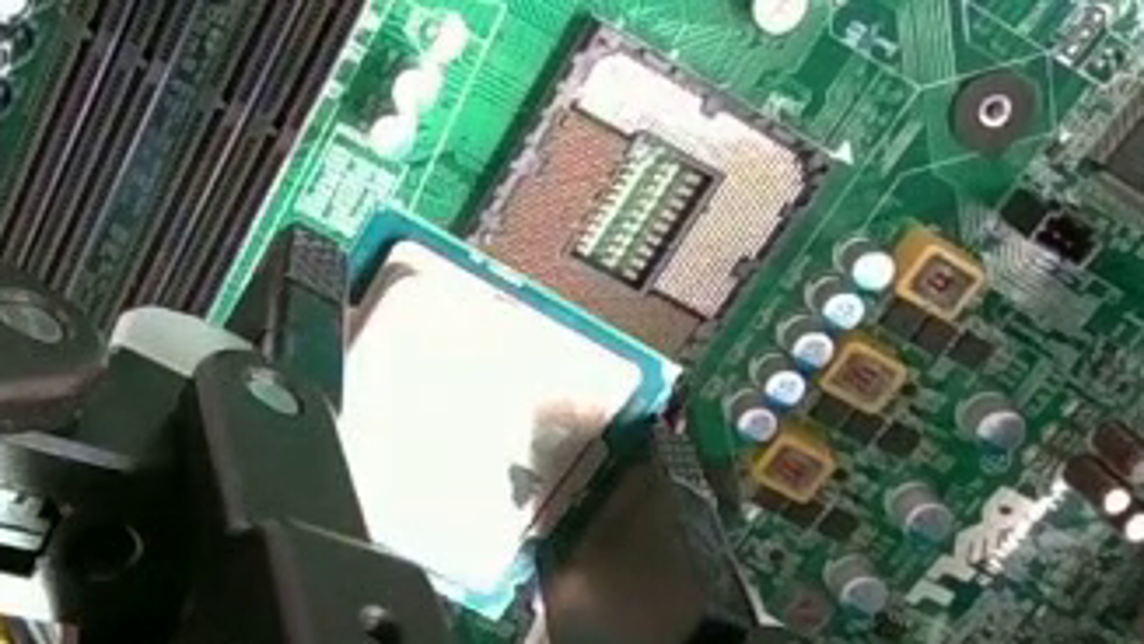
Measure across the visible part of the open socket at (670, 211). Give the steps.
True size ≈ 4.0 cm
Edge pixels: (532, 130), (756, 261)
Size in the image = √((756 - 532)² + (261 - 130)²) = 259 px
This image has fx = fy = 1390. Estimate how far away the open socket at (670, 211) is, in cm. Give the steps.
Depth = focal length × true size / size in the image = 1390 × 4.0 / 259 = 21.5 cm
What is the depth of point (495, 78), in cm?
20.1
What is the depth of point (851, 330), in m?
0.215
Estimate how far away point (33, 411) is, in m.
0.100
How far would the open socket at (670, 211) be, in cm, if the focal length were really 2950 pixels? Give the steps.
Depth = focal length × true size / size in the image = 2950 × 4.0 / 259 = 45.6 cm
